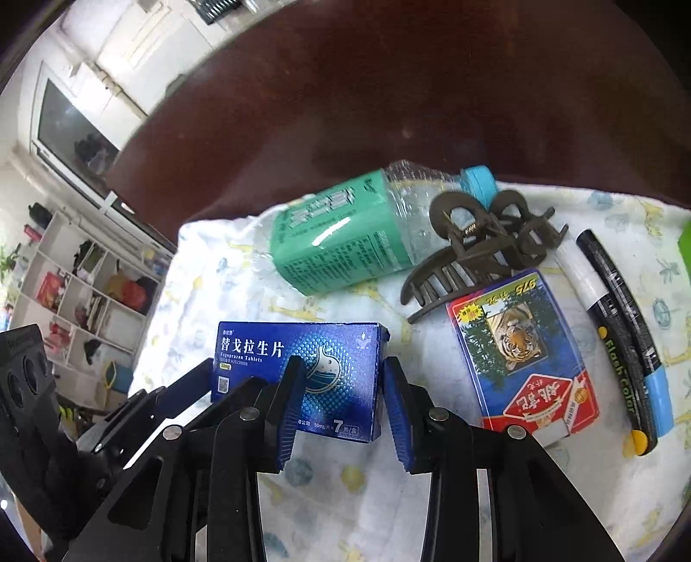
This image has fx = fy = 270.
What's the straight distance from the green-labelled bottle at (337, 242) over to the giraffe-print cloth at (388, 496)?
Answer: 13.9cm
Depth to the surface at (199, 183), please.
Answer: 21.2cm
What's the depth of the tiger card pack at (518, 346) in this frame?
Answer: 10.3cm
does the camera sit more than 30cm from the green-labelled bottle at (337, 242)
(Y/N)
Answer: N
